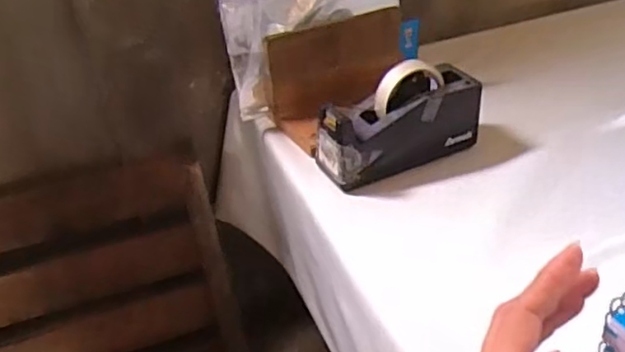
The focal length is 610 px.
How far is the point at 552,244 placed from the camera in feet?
2.081

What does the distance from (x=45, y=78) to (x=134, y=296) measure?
1.368 ft

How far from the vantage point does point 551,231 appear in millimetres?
649

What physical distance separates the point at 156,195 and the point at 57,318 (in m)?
0.274

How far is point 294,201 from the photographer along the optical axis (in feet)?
2.501

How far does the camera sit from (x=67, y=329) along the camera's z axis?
1070mm

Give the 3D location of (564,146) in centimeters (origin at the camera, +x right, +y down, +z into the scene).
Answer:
(31.9, -3.7, 77.3)

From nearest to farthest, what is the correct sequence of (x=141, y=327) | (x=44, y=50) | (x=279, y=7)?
(x=279, y=7) < (x=44, y=50) < (x=141, y=327)

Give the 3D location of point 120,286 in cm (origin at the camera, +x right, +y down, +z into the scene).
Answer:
(-35.1, 20.2, 110.4)

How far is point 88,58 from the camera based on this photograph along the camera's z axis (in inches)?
38.65

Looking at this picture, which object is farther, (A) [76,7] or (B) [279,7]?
(A) [76,7]

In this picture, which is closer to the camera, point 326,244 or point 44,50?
point 326,244

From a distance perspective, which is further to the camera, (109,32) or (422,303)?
(109,32)

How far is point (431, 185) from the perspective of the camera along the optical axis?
0.725 metres

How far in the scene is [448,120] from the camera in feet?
2.420

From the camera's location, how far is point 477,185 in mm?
717

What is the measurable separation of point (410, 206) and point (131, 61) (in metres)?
0.521

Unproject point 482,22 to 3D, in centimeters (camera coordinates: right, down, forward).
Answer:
(32.9, -29.7, 118.6)

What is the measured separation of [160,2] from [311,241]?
1.473 feet

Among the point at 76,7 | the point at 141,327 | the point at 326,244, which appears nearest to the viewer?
the point at 326,244

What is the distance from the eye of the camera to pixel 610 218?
0.653 meters

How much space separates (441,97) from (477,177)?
10.5 cm

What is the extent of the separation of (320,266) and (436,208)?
5.90 inches
